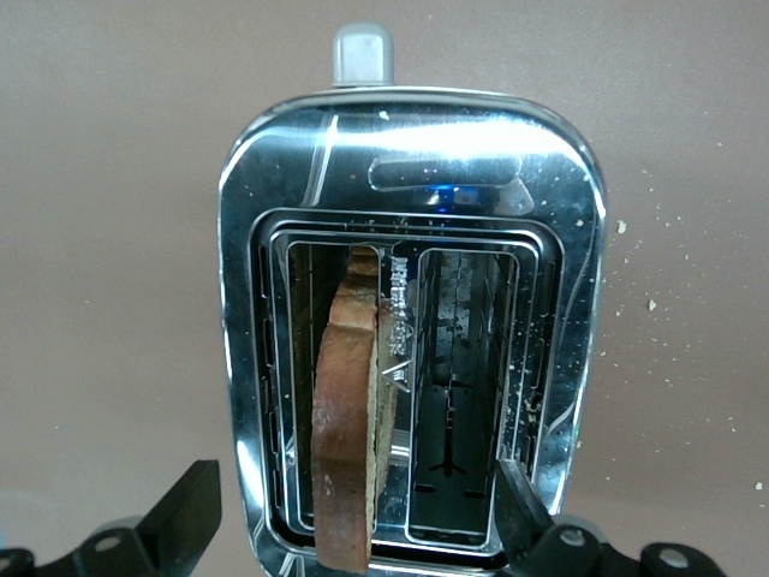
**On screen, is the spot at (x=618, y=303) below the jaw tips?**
no

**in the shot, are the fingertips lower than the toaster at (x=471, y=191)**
yes

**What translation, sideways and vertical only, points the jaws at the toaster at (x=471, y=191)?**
right: 4.0cm / up: 9.8cm

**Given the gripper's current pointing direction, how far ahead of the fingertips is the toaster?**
0.8cm

